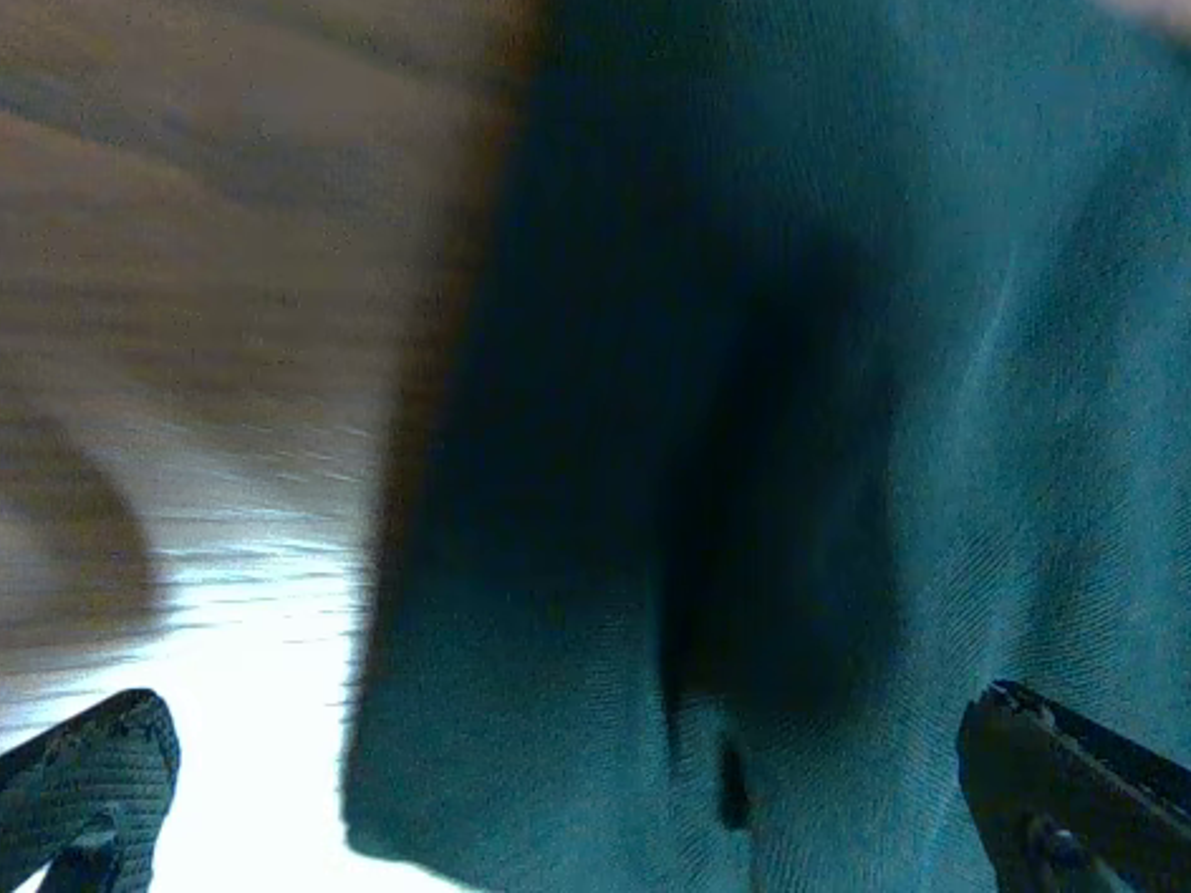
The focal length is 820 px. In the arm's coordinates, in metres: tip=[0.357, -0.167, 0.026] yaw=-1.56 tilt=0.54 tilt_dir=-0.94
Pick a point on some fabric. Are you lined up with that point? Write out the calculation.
Fabric: at (909, 430)
Going straight down, the gripper lands at: (464, 625)
Error right in the picture ≈ 0.079 m
Error up in the picture ≈ 0.027 m
Picture right, in the arm's axes = (cos(yaw), sin(yaw)) = (cos(-1.56), sin(-1.56)) = (0.011, -1.000)
Picture up, in the arm's axes = (-sin(yaw), cos(yaw)) = (1.000, 0.011)
Move = error right * picture right + error up * picture up = 0.079 * (0.011, -1.000) + 0.027 * (1.000, 0.011) = (0.028, -0.079) m
Goal = tip + move = (0.357, -0.167) + (0.028, -0.079) = (0.385, -0.246) m
Distance to move = sqrt(0.028^2 + (-0.079)^2) = 0.084 m
Lined up (within 0.02 m)? 0.084 >= 0.02, so no
